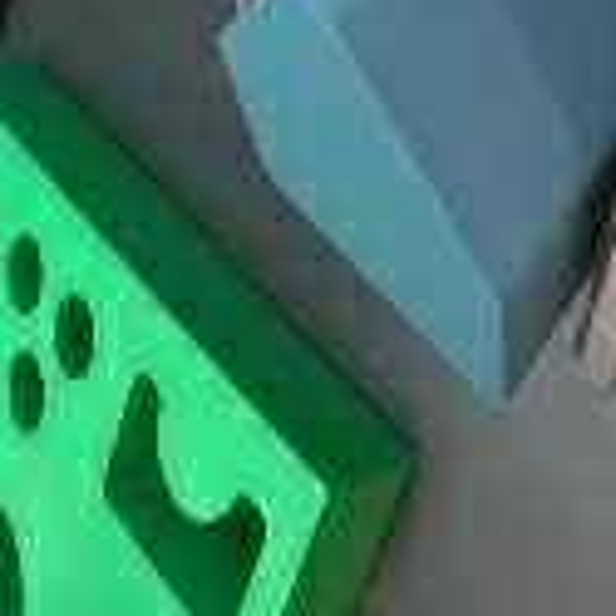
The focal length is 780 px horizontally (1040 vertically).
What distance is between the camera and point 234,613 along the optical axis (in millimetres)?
248

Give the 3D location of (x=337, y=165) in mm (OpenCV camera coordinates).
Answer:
(5, -17, 125)

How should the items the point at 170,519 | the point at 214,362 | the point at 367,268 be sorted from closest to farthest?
the point at 367,268, the point at 214,362, the point at 170,519

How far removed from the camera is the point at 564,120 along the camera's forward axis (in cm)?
11.0

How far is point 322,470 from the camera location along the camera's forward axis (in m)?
0.213

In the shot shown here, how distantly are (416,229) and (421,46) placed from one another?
0.022 m

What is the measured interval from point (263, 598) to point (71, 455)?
88 millimetres

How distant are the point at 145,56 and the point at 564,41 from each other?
0.775 feet

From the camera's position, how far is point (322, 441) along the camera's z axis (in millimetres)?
225

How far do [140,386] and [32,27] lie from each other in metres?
0.170

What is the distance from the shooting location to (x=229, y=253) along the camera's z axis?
11.50 inches

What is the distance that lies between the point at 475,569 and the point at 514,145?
151mm

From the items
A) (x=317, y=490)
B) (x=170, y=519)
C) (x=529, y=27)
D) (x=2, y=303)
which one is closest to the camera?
(x=529, y=27)

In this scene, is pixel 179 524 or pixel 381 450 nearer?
pixel 381 450

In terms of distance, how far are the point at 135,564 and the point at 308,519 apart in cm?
7.2

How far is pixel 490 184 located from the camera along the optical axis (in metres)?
0.106

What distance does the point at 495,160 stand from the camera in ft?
0.349

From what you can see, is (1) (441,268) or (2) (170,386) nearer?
(1) (441,268)

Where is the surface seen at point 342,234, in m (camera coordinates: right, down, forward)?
(0.007, -0.010, 0.145)

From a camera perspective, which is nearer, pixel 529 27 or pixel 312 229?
pixel 529 27

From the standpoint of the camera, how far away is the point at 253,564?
0.879 feet

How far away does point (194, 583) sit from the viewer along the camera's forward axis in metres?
0.250

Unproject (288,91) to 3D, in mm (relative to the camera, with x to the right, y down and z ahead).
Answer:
(-3, -26, 124)
